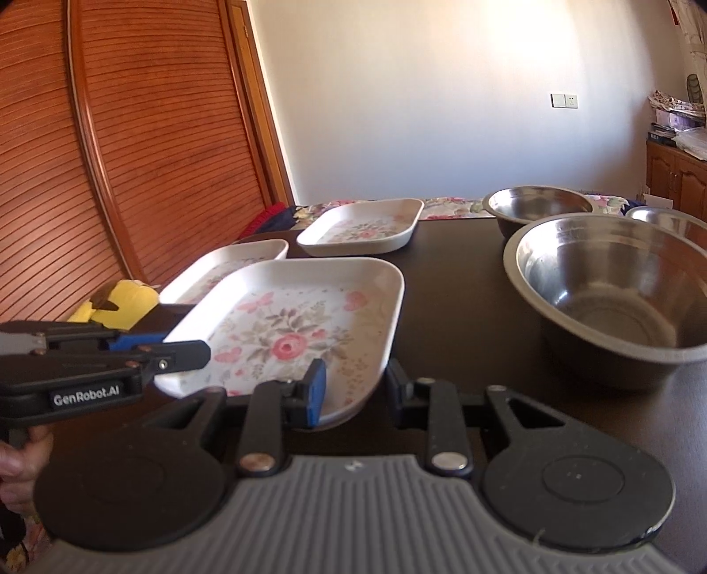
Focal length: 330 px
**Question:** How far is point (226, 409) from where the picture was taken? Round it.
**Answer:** 8 centimeters

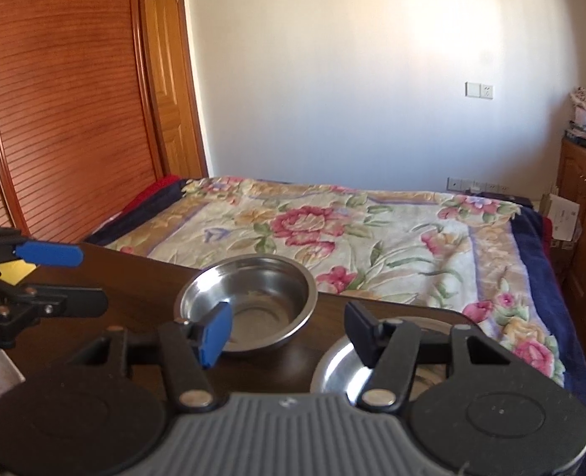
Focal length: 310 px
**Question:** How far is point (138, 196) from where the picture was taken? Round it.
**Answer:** 114 centimeters

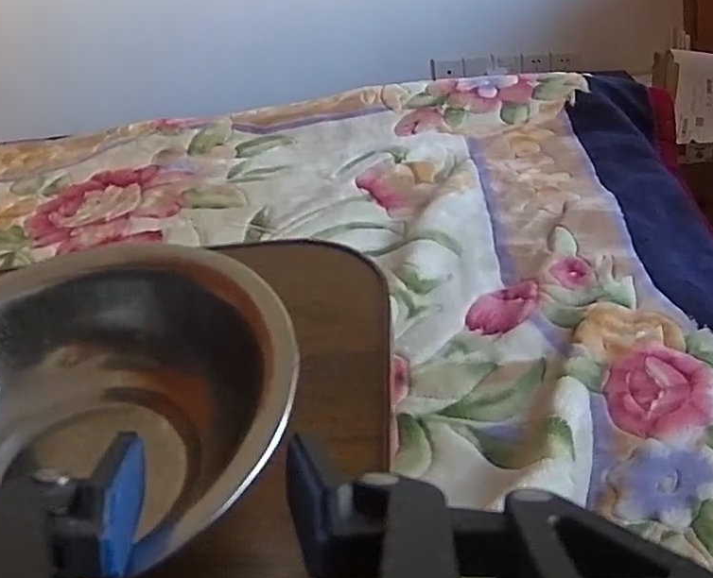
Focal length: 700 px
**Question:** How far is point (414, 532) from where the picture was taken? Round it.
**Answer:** 8 centimeters

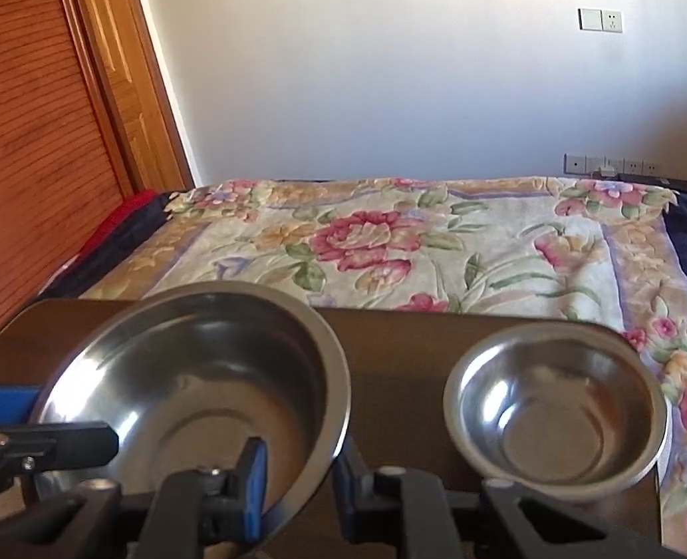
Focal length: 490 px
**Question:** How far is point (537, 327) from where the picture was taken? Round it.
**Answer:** 29 centimeters

